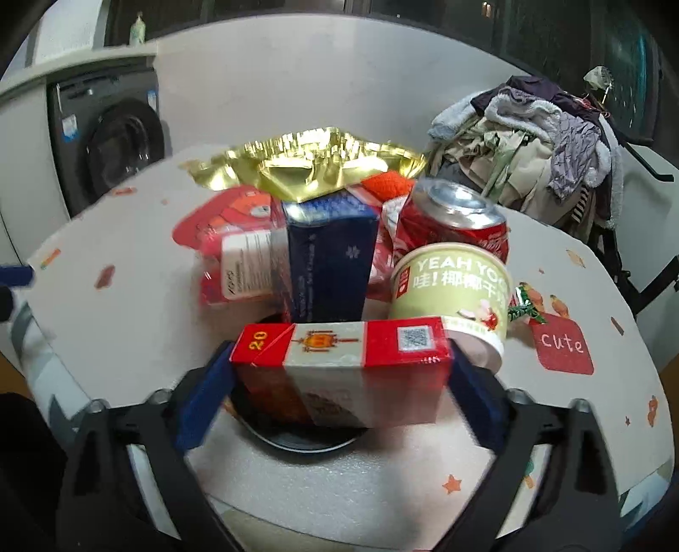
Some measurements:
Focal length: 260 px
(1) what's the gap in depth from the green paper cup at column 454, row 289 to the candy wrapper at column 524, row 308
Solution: 6 cm
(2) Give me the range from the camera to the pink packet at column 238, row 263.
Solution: 21 cm
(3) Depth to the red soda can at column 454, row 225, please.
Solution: 13 cm
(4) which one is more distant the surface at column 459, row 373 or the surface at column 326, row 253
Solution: The surface at column 326, row 253
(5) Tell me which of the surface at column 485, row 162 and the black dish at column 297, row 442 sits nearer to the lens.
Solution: The black dish at column 297, row 442
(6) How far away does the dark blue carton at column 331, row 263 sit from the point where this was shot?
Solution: 11 cm
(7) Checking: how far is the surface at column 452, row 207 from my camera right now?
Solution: 14 cm
